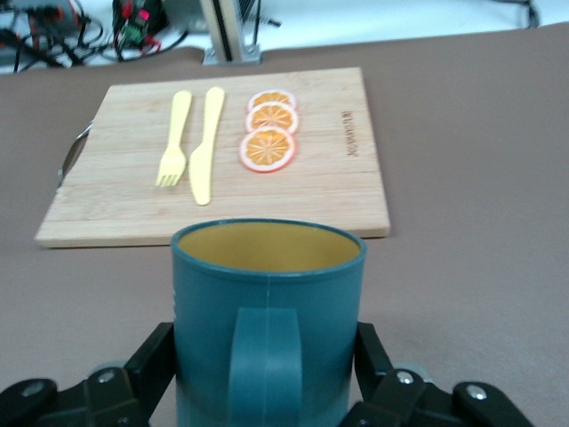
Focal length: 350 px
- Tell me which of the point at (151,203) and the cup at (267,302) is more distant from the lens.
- the point at (151,203)
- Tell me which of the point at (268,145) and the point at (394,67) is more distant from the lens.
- the point at (394,67)
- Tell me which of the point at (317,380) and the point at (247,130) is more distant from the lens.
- the point at (247,130)
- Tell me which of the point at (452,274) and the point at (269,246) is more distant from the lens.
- the point at (452,274)
